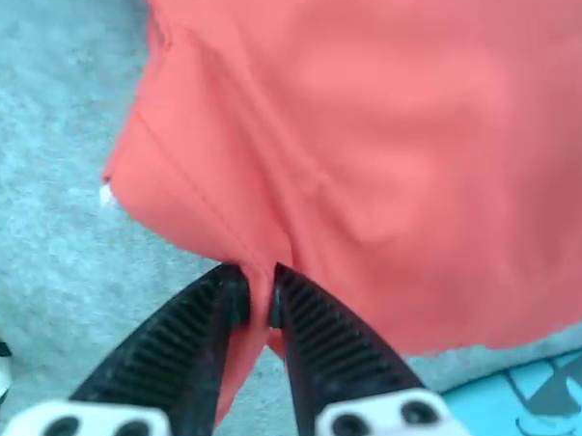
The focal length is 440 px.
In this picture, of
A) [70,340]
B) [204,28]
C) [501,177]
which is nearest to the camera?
[204,28]

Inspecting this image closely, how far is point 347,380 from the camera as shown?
0.087 meters

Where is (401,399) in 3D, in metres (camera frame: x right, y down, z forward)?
(0.020, 0.032, 0.079)

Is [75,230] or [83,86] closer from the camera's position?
[83,86]

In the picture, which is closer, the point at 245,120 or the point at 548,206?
the point at 245,120

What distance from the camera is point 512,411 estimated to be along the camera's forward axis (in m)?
0.214

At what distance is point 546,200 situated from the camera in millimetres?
166

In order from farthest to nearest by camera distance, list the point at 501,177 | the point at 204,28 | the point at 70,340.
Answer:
1. the point at 70,340
2. the point at 501,177
3. the point at 204,28

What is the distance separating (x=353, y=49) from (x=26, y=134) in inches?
4.78

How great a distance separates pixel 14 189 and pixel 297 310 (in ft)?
0.425

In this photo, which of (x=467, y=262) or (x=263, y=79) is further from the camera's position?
(x=467, y=262)

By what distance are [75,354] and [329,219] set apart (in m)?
0.143

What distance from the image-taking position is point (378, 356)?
9.2cm

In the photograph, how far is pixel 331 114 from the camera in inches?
5.93

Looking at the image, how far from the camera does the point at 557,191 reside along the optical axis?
0.539ft

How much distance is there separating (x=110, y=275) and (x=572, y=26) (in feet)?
0.642

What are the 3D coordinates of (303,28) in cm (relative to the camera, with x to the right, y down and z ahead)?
(0.4, -6.0, 13.8)

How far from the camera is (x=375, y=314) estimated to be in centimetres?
18.2

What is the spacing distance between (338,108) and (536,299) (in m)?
0.111

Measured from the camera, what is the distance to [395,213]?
0.166 m

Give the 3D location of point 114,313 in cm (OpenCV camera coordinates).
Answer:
(-8.1, 4.3, 19.9)

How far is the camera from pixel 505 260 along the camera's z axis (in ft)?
0.569

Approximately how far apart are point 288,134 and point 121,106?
61 millimetres
